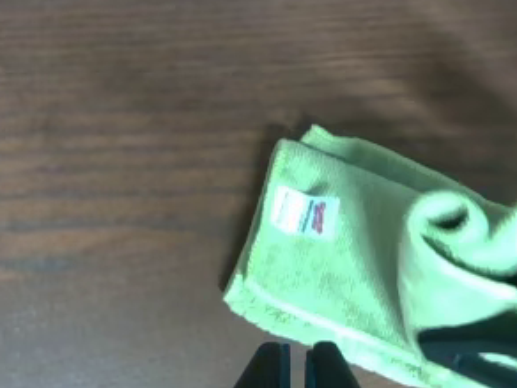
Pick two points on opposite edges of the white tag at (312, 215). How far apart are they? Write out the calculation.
Physical size ≈ 3.2 cm
Opposite edges: (273, 207), (335, 220)
Apparent size = √((335 - 273)² + (220 - 207)²) = 63 px
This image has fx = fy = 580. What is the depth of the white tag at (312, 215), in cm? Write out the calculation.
Distance = focal length × physical size / apparent size = 580 × 3.2 / 63 = 29.5 cm
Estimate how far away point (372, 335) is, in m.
0.275
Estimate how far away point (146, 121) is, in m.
0.305
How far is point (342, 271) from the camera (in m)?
0.281
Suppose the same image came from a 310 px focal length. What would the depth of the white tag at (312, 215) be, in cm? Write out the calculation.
Distance = focal length × physical size / apparent size = 310 × 3.2 / 63 = 15.7 cm
